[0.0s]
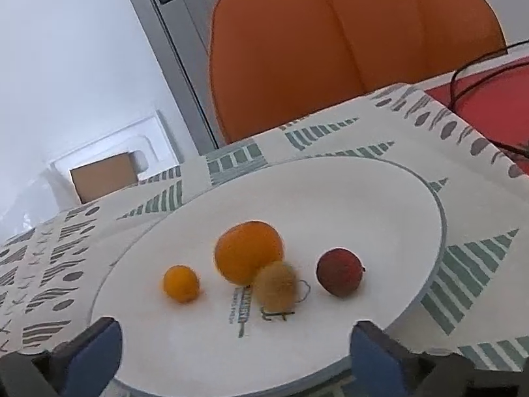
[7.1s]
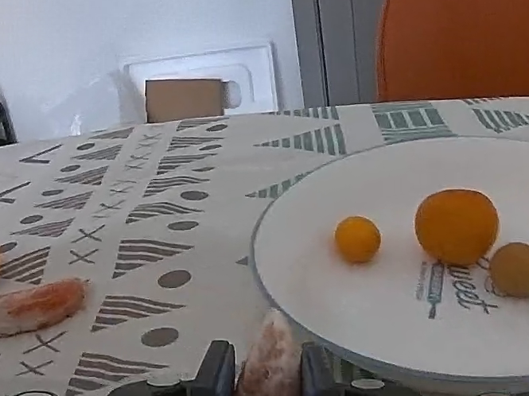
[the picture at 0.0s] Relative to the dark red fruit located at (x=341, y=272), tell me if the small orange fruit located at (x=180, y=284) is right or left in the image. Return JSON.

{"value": "left"}

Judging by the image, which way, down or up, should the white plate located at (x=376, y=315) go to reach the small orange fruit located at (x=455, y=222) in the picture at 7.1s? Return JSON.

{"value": "up"}

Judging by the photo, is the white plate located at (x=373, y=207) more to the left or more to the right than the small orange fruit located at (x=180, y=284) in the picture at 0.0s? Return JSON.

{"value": "right"}

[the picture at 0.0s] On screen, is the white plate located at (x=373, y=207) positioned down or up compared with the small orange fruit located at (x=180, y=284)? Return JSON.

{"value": "up"}

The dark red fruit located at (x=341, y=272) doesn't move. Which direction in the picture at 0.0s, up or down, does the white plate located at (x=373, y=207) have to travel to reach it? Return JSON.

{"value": "down"}

